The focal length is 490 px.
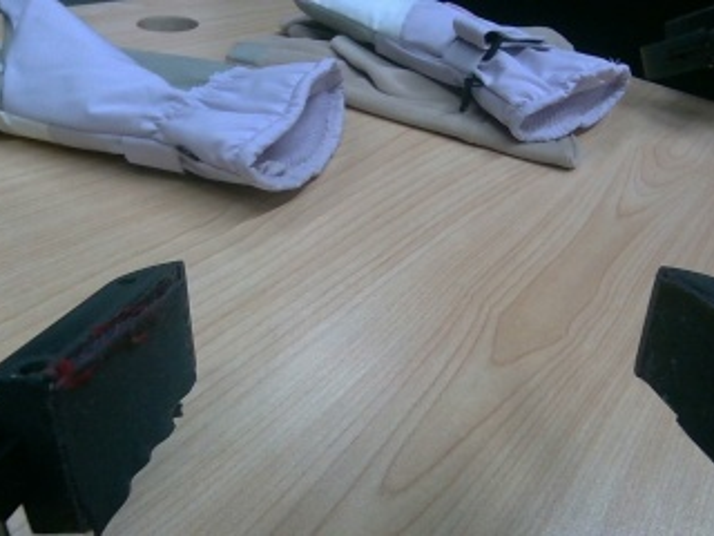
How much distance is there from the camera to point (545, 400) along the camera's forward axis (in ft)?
0.492

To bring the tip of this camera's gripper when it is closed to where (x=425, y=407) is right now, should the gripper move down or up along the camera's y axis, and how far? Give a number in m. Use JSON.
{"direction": "down", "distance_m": 0.034}

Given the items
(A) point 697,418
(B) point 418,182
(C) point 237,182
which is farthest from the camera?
(B) point 418,182

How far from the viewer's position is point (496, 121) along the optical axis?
0.285 metres

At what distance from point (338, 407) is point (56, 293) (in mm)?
106

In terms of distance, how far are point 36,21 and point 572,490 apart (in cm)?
30.1

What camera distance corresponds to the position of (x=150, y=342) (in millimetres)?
76

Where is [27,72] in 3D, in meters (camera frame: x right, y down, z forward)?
(-0.151, -0.090, 0.225)

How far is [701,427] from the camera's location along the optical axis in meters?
0.076

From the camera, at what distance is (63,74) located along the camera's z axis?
0.731 ft

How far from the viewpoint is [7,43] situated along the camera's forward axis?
0.237 meters

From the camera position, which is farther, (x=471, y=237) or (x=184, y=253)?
(x=471, y=237)

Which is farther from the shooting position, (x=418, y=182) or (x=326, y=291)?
(x=418, y=182)

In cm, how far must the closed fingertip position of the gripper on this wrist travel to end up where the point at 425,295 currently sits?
7.0

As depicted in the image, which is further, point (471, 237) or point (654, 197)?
point (654, 197)

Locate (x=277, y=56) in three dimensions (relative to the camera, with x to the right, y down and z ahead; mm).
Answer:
(-53, -141, 326)

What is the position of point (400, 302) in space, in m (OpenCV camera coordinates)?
(0.016, 0.013, 0.179)

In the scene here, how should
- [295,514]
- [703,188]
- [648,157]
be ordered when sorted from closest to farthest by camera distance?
[295,514]
[703,188]
[648,157]

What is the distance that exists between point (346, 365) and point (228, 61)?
0.840 feet

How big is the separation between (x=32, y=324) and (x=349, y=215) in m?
0.126

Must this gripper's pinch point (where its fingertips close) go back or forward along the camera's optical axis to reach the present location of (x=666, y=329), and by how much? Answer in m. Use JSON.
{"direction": "back", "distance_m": 0.031}

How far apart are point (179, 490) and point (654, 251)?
0.214 meters

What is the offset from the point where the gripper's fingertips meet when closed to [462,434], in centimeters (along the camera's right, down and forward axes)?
(1.8, 4.1, 2.6)

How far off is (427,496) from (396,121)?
0.762 ft

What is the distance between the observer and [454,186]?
24.7 centimetres

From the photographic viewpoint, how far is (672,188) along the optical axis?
0.264 m

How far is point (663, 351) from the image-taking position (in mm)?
84
